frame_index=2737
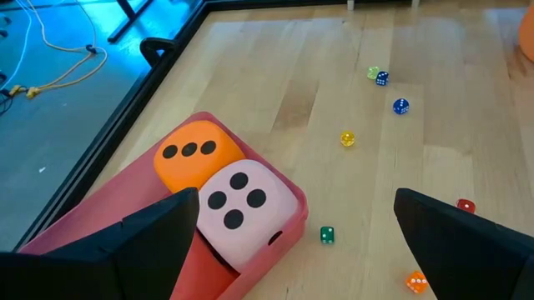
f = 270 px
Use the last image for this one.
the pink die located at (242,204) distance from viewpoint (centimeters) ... 24.0
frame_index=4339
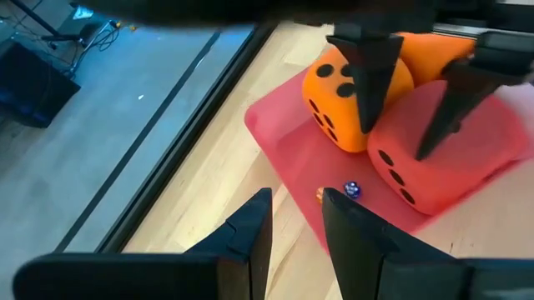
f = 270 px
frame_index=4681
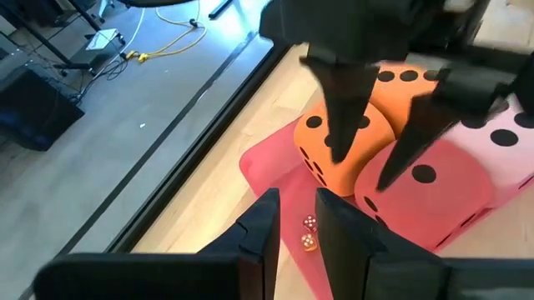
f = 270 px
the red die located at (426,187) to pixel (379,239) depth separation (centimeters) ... 15.1
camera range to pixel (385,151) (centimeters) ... 24.5
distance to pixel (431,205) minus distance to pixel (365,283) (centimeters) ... 14.6
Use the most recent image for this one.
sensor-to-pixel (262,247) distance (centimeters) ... 6.2
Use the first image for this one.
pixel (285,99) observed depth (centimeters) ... 44.2
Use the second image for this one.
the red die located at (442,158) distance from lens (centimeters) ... 19.5
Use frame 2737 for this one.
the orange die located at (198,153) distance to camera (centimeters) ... 28.4
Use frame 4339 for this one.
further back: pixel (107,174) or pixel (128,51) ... pixel (128,51)
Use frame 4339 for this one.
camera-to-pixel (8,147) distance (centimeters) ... 216.1
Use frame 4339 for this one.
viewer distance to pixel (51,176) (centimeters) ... 177.3
